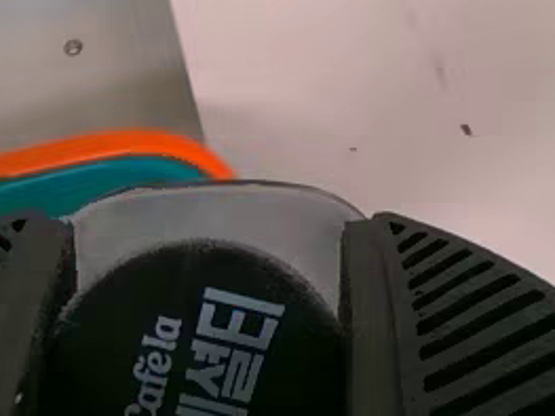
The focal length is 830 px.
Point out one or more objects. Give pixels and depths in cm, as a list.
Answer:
- black cap (193,402): 10.3 cm

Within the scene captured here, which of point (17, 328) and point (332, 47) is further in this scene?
point (332, 47)

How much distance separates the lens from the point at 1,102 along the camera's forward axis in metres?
0.604

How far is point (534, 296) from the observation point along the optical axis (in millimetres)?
103

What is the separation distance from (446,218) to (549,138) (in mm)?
68

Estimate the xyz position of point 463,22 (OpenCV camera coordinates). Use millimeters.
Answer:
(98, -99, 432)

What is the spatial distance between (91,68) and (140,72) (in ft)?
0.122

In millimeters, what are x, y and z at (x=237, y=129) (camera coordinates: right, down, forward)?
(-21, -40, 420)

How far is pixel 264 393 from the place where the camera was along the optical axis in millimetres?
104

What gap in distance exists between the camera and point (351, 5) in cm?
44.0

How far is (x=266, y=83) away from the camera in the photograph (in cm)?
42.8

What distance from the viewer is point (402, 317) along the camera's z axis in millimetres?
99

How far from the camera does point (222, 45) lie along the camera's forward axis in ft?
1.433

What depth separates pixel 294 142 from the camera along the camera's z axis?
0.417 meters

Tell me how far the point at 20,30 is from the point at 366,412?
576 mm

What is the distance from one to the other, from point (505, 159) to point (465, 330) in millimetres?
325

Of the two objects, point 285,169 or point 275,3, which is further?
point 275,3

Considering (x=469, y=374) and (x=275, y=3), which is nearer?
(x=469, y=374)
